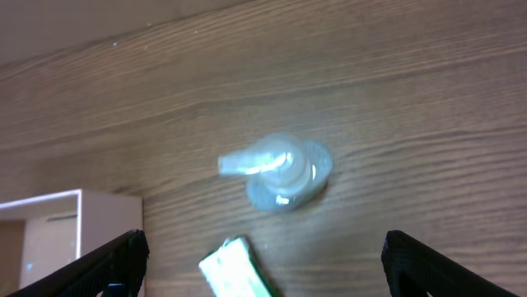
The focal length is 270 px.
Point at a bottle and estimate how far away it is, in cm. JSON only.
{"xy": [286, 163], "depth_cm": 17.0}
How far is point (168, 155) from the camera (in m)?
0.368
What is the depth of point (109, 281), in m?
0.076
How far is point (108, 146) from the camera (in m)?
0.389
